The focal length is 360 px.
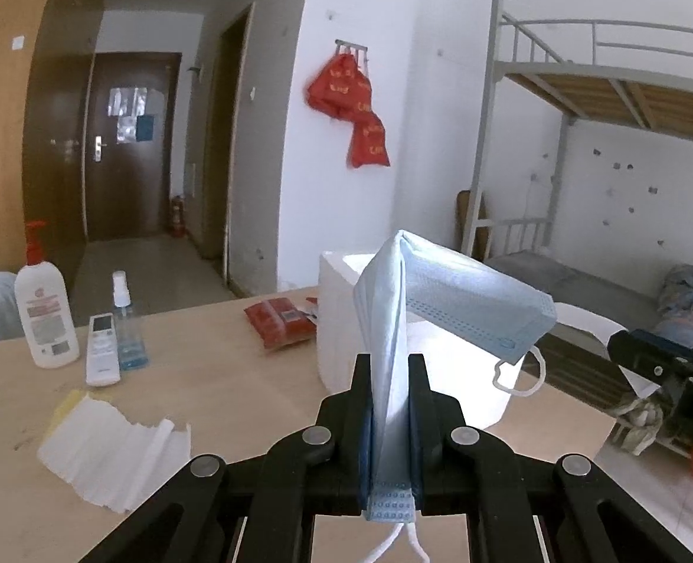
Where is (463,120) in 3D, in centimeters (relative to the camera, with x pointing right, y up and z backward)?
(77.9, 111.0, -222.4)

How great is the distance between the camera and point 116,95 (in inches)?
113.87

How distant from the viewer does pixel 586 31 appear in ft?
5.072

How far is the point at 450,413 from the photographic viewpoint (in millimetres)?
87

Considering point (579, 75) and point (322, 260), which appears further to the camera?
point (579, 75)

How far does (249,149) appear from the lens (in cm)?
197.3

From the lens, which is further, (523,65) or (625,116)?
(625,116)

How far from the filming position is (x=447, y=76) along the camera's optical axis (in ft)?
6.611

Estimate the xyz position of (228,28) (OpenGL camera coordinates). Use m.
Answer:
(-1.007, 1.978, -2.268)

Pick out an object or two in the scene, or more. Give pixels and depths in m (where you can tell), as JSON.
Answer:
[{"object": "pump bottle", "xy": [46, 303]}, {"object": "face mask", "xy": [395, 333], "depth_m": 0.097}]

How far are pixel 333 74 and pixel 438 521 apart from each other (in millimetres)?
1742

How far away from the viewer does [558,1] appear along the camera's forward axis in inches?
63.66

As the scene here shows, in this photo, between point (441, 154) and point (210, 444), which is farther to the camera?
point (441, 154)

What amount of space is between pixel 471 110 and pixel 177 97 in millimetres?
3050

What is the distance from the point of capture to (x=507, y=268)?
1.668m

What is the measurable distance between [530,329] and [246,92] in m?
2.306

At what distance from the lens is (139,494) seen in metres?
0.242

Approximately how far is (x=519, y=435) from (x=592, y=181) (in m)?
2.169
